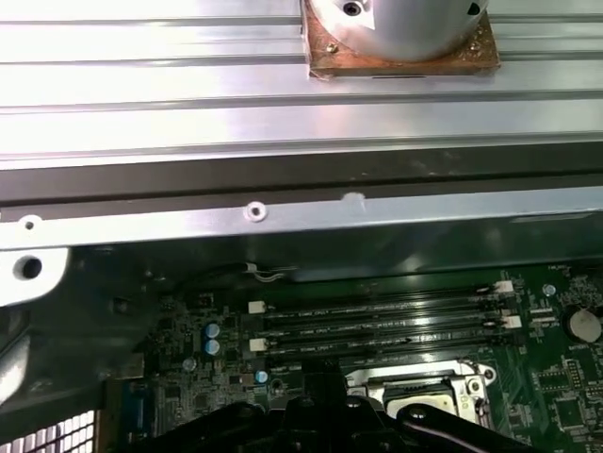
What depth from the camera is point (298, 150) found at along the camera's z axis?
28.0 cm

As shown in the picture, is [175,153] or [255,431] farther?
[175,153]

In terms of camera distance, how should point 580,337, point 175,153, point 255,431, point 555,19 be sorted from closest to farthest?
point 255,431, point 580,337, point 175,153, point 555,19

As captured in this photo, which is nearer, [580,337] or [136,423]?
[136,423]

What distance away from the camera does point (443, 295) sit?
233 millimetres

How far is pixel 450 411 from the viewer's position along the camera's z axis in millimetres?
207

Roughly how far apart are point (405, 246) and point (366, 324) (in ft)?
0.244

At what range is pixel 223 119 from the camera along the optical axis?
28.2cm

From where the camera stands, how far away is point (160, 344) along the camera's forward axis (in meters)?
0.217

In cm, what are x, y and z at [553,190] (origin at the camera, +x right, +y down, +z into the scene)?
(6.3, -1.0, 9.2)

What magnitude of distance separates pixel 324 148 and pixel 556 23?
0.248 m

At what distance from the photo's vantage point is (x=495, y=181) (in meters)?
0.091

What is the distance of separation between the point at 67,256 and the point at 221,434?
6.2 centimetres

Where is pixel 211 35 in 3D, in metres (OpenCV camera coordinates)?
(-0.072, -0.159, 0.303)

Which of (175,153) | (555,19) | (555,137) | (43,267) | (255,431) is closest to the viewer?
(43,267)

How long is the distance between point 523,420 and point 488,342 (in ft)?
0.155

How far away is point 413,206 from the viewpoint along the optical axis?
0.290 feet

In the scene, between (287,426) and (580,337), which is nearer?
(287,426)

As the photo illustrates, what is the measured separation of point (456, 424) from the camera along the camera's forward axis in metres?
0.102

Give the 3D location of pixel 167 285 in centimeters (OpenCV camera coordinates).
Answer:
(-6.8, 2.8, 19.2)

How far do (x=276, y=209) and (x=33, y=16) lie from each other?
1.116 feet

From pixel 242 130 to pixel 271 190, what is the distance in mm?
206

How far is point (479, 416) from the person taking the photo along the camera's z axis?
21.0 centimetres
